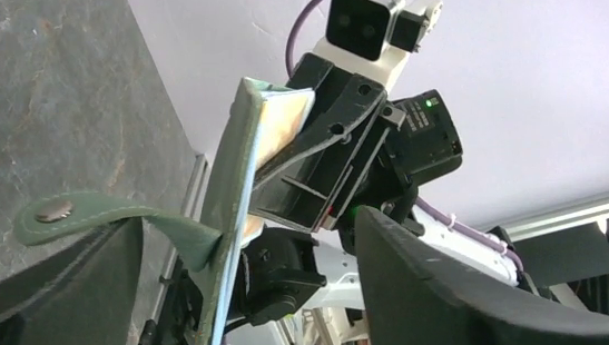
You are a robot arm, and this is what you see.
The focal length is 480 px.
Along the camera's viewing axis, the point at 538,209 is 34.2in out.
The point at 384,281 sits 4.6in from the camera.
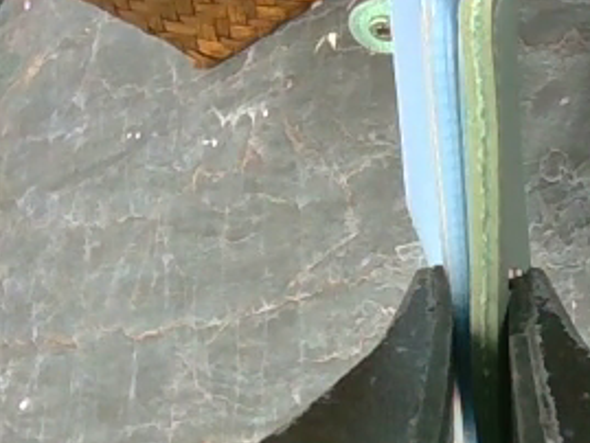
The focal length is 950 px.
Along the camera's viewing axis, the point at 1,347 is 19.6in out.
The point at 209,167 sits 16.5in from the camera.
